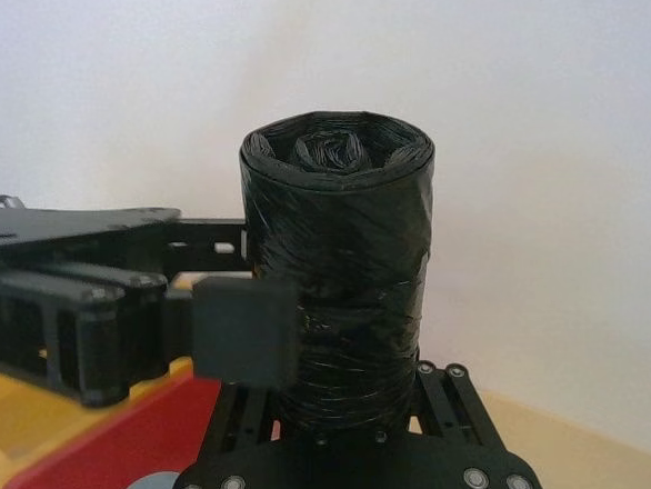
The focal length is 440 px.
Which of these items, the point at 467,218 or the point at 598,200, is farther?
the point at 467,218

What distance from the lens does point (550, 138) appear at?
11.18 inches

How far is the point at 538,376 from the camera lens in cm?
34.2

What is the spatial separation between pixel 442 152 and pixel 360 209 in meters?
0.253

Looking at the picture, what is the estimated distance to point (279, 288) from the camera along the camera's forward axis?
86mm

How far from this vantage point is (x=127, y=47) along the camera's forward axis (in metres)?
0.460

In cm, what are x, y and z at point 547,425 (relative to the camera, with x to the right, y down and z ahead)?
(17.4, 14.2, 34.1)

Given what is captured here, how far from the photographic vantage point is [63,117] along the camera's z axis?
0.555 meters

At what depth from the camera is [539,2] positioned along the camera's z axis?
0.865ft

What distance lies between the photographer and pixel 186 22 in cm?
41.0

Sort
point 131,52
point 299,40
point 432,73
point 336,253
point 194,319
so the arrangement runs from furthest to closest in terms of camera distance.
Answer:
1. point 131,52
2. point 299,40
3. point 432,73
4. point 336,253
5. point 194,319

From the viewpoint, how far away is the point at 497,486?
0.323 feet

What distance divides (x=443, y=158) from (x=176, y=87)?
0.283 meters

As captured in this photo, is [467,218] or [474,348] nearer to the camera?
[467,218]

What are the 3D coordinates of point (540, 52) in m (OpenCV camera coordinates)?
(0.134, -0.120, 0.271)

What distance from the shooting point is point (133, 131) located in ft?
1.622

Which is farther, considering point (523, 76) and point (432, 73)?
point (432, 73)

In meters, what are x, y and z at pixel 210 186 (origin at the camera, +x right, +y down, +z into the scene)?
(-0.121, -0.061, 0.458)

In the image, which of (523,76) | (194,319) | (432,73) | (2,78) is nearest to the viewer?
(194,319)

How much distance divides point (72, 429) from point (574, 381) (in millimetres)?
370

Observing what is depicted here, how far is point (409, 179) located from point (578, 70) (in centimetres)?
23.7

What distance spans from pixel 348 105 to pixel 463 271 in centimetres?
16.2

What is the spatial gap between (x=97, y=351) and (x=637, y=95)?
304 mm
